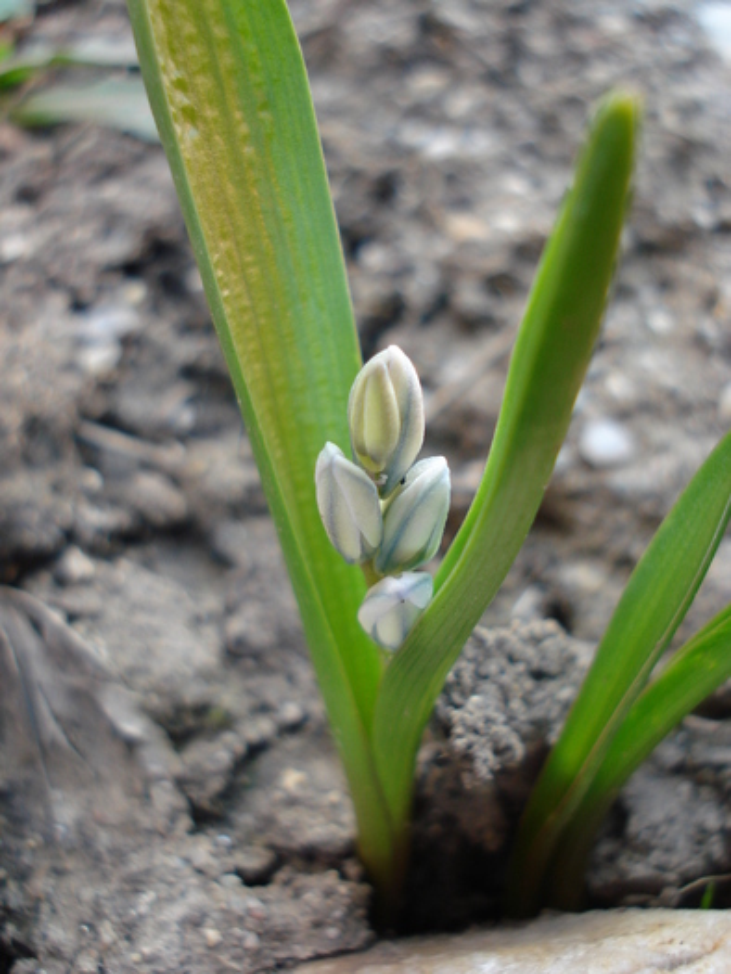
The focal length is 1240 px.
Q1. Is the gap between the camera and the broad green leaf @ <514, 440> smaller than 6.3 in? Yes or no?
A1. yes

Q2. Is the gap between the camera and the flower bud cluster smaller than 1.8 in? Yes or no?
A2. no

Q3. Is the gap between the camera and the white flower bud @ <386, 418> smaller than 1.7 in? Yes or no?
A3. no

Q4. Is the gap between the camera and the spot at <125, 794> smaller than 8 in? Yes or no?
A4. yes

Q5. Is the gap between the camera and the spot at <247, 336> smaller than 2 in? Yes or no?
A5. no

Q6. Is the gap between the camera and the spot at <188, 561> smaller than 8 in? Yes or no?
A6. yes

